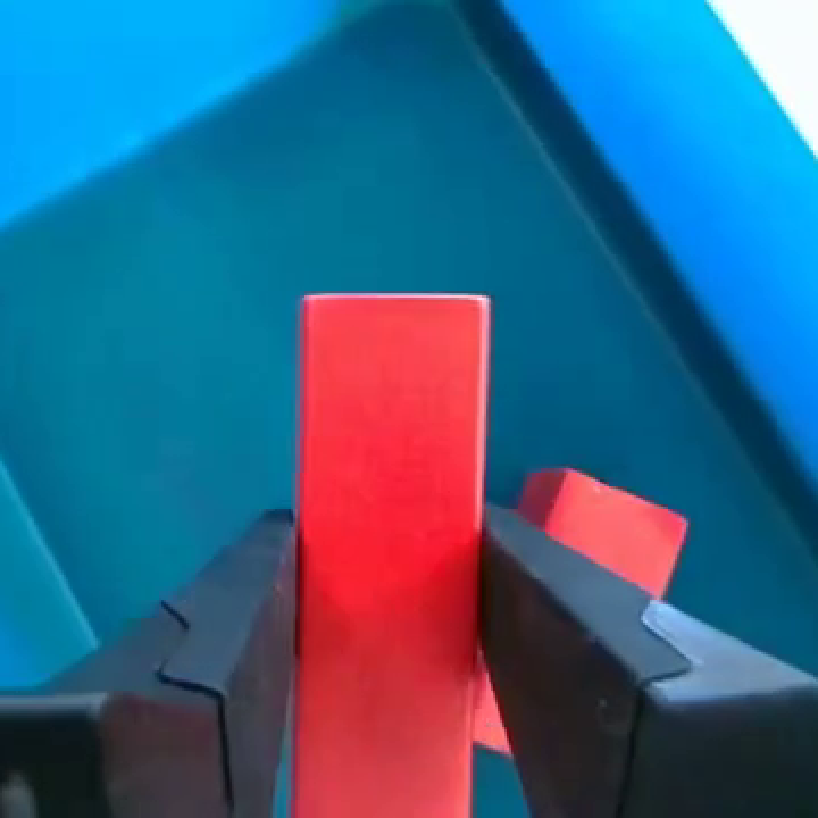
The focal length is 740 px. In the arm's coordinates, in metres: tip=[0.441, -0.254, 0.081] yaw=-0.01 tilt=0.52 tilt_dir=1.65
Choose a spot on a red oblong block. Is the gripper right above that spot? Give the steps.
Red oblong block: at (394, 501)
Where the gripper would land: (387, 536)
Gap right in the picture ≈ 0.000 m
Gap up in the picture ≈ 0.004 m
Picture right, in the arm's axes = (cos(yaw), sin(yaw)) = (cos(-0.01), sin(-0.01)) = (1.000, -0.010)
Picture up, in the arm's axes = (-sin(yaw), cos(yaw)) = (0.010, 1.000)
Move = gap right * picture right + gap up * picture up = 0.000 * (1.000, -0.010) + 0.004 * (0.010, 1.000) = (0.000, 0.004) m
New position = tip + move = (0.441, -0.254) + (0.000, 0.004) = (0.441, -0.250) m
Length of the move = sqrt(0.000^2 + 0.004^2) = 0.004 m
Lined up (within 0.02 m)? 0.004 < 0.02, so yes
